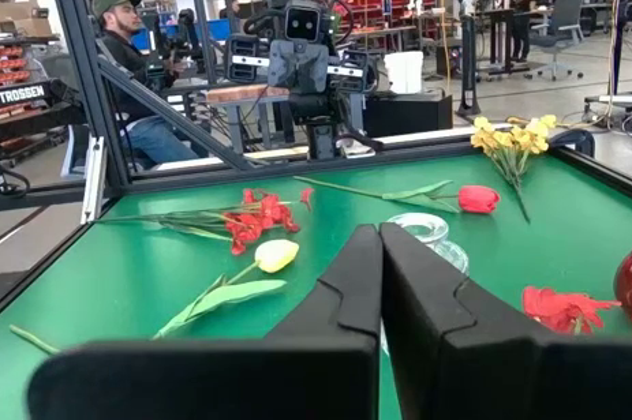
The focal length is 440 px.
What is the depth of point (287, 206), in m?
0.643
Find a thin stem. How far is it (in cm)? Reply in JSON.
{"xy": [17, 330], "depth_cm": 41.5}
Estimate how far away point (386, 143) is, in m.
0.852
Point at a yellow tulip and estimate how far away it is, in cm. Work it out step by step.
Location: (277, 251)
Edge pixels: (254, 256), (295, 256)
Apparent size = 295 - 254 = 41 px
True size: about 4.4 cm
Distance = focal length * true size / apparent size = 440 * 4.4 / 41 = 47.2 cm
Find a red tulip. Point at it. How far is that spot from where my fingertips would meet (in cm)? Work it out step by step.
Where the fingertips would meet: at (367, 247), depth: about 10.9 cm
Red tulip: at (478, 197), depth: about 54.6 cm
Ahead = object depth - fingertip depth = 54.6 - 10.9 = 43.7 cm
Right of the fingertips: about 18.0 cm
Down from the fingertips: about 1.2 cm
Total distance = sqrt(ahead^2 + right^2 + down^2) = sqrt(43.7^2 + 18.0^2 + 1.2^2) = 47.3 cm
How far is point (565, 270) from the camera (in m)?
0.415
